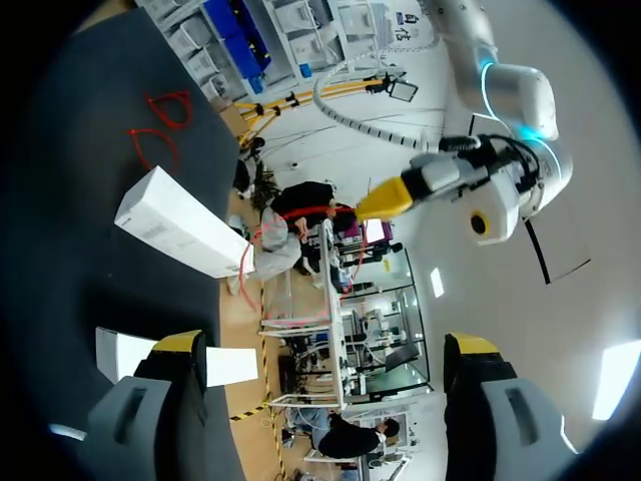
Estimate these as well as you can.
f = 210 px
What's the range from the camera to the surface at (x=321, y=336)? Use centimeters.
303.4 centimeters

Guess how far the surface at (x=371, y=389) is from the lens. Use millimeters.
4824 millimeters

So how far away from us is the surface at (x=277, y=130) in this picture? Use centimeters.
226.6 centimeters

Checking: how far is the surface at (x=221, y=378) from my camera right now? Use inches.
9.7 inches

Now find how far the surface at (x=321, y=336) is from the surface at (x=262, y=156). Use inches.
107.7 inches

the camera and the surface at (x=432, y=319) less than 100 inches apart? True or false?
false

